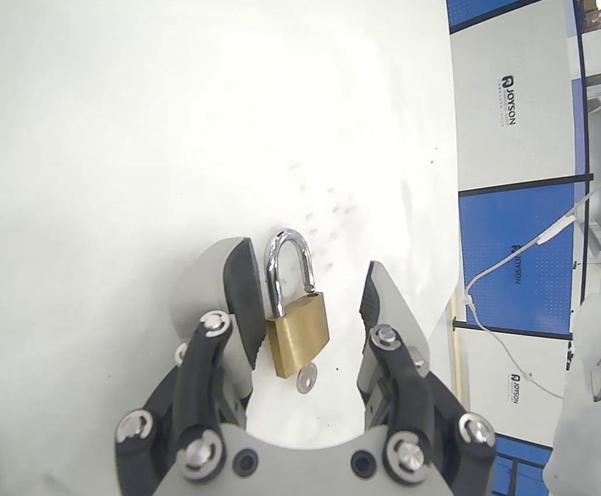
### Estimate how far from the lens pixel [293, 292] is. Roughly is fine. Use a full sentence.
The estimated depth of pixel [293, 292] from the camera is 6 inches.

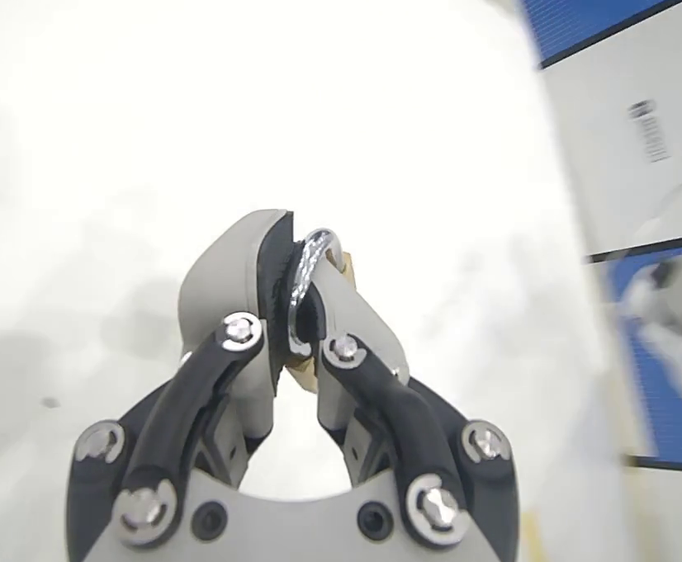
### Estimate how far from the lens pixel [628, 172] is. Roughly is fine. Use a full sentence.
The estimated depth of pixel [628, 172] from the camera is 102 inches.

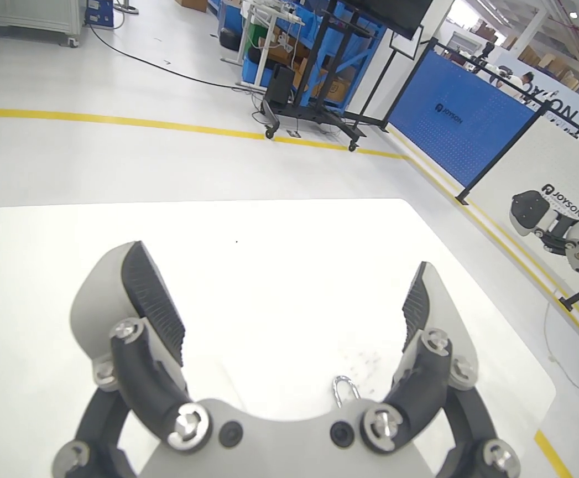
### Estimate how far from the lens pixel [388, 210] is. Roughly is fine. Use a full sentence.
The estimated depth of pixel [388, 210] from the camera is 28 inches.

